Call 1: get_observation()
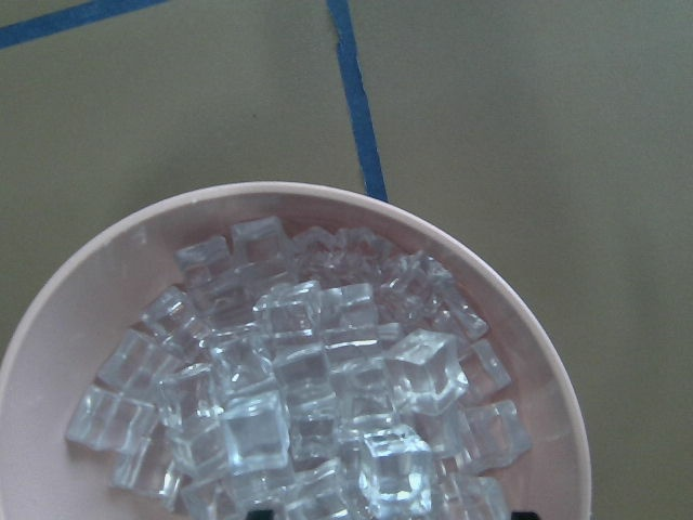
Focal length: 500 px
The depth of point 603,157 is 24 cm.
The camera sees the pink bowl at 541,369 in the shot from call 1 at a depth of 17 cm.
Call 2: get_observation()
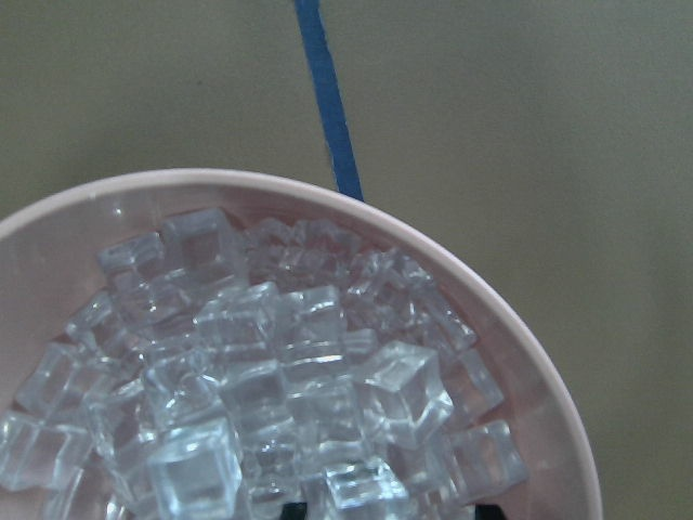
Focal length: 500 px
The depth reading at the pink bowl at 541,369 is 12 cm.
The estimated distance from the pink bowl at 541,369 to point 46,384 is 17 cm.
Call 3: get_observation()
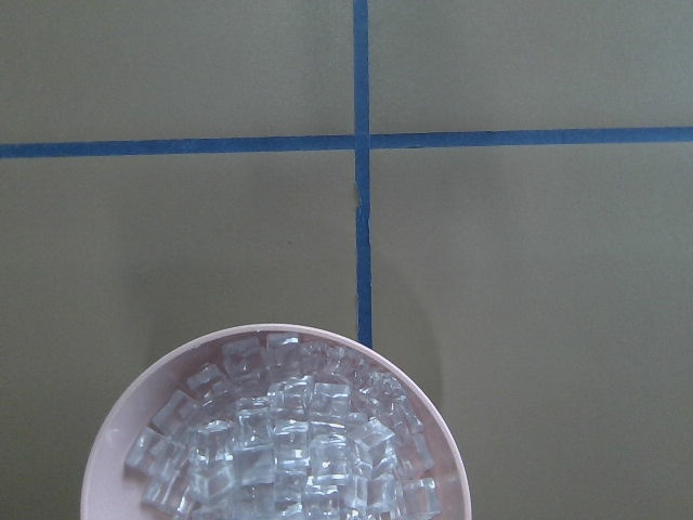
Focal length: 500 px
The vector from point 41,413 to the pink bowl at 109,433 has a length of 14 cm.
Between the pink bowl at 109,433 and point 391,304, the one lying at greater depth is point 391,304.
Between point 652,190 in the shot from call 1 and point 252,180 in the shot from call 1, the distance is 19 cm.
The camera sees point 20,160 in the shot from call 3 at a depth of 35 cm.
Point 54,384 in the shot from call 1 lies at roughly 19 cm from the camera.
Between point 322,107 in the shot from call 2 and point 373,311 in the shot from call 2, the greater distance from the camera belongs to point 322,107 in the shot from call 2.
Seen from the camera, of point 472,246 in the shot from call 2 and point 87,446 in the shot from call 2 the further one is point 472,246 in the shot from call 2.
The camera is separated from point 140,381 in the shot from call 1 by 21 cm.
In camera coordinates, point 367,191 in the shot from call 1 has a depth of 25 cm.
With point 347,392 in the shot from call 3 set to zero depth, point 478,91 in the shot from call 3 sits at 5 cm.
